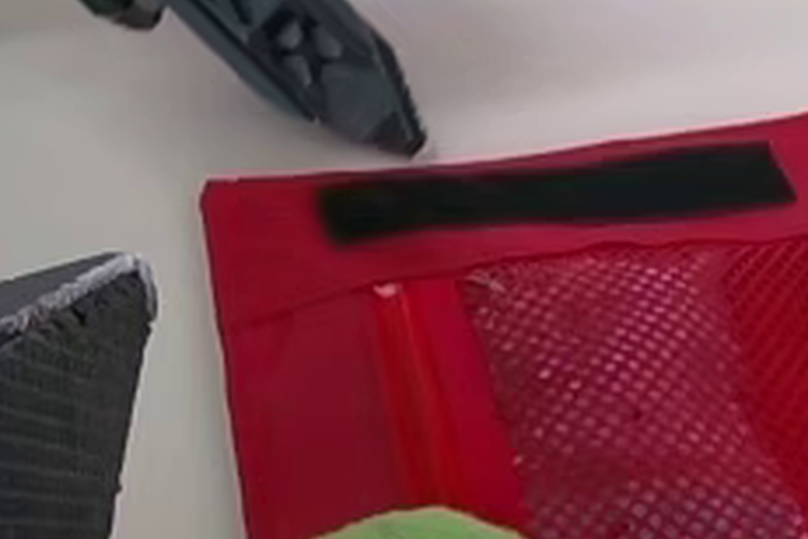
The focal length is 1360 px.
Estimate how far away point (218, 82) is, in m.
0.362
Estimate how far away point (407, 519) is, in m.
0.246
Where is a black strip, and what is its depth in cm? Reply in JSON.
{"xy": [736, 173], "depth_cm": 35.5}
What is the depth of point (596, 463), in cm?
28.2
